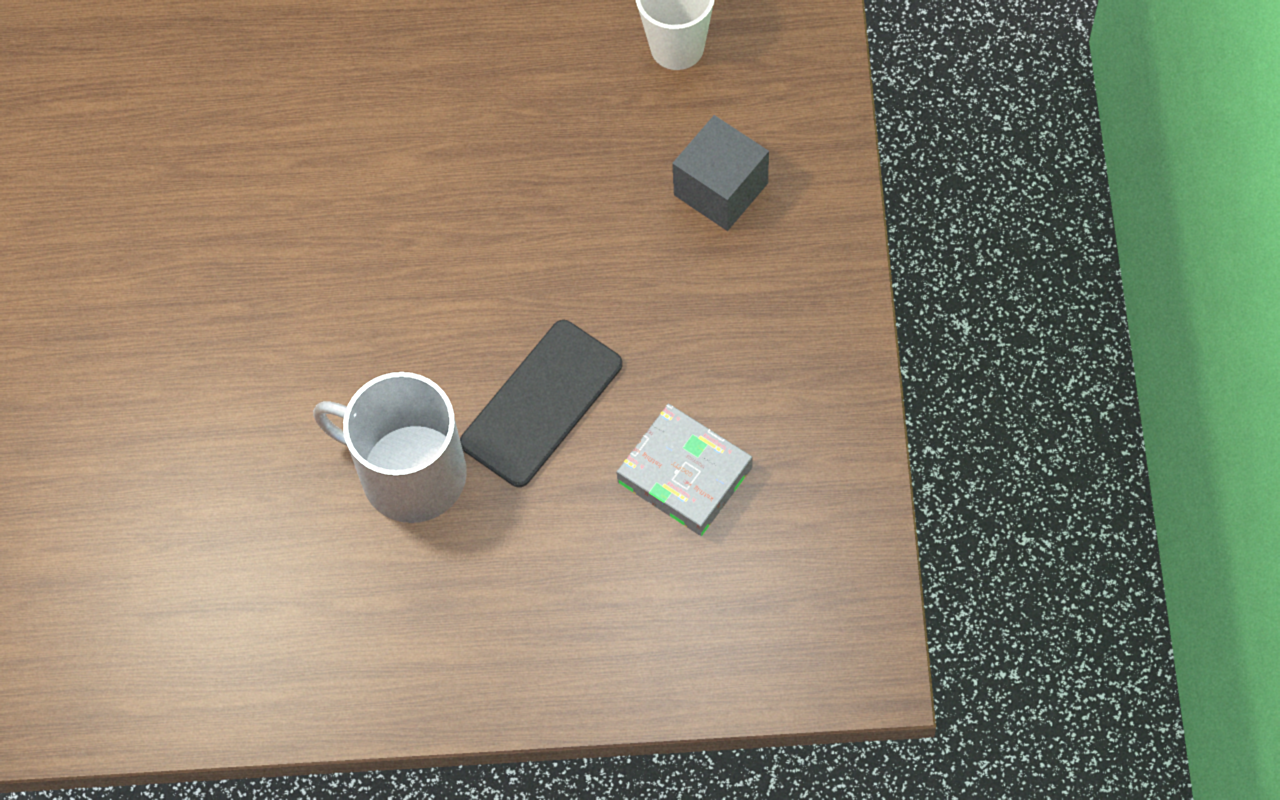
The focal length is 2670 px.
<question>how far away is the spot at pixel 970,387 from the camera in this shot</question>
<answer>10.0 ft</answer>
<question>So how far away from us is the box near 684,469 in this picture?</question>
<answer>7.0 ft</answer>
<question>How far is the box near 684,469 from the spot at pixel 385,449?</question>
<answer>0.8 ft</answer>
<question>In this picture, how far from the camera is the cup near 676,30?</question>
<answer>7.4 ft</answer>
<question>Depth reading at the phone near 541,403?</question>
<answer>7.2 ft</answer>
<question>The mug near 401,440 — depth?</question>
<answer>7.2 ft</answer>
